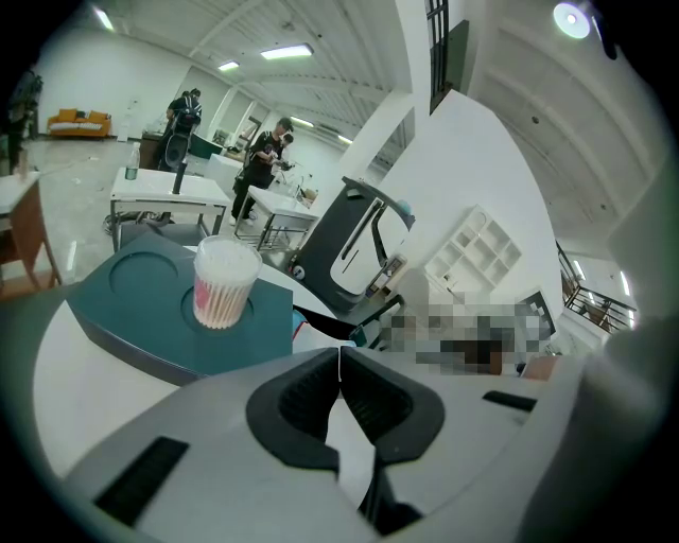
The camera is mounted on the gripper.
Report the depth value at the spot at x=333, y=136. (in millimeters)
about 4477mm
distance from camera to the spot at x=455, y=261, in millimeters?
about 2020mm
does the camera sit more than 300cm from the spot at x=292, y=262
no
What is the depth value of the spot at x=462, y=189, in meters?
about 1.952m
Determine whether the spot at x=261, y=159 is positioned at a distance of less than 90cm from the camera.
no
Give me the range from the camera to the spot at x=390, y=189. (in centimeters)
about 237.2cm
